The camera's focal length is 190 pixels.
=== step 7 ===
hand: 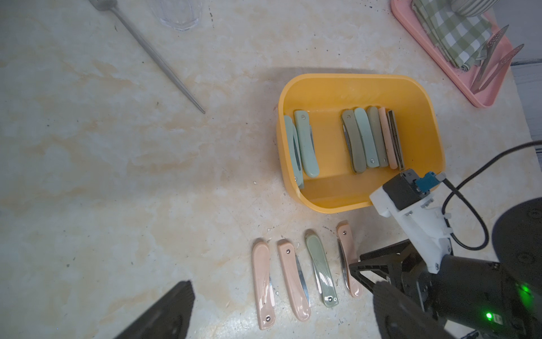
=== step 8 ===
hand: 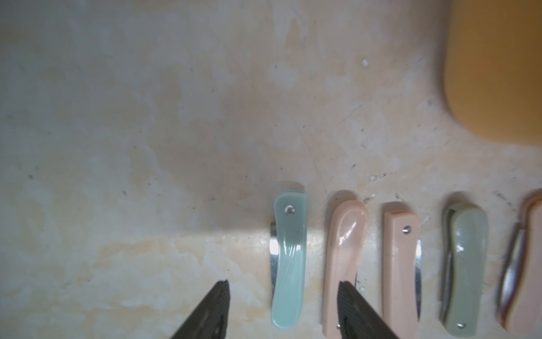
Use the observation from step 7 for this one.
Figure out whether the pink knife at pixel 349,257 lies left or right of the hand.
Right.
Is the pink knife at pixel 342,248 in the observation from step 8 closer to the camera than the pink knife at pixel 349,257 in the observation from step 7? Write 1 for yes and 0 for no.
1
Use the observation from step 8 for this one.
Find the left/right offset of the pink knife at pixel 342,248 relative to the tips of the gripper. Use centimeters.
Right by 4.4 centimeters.
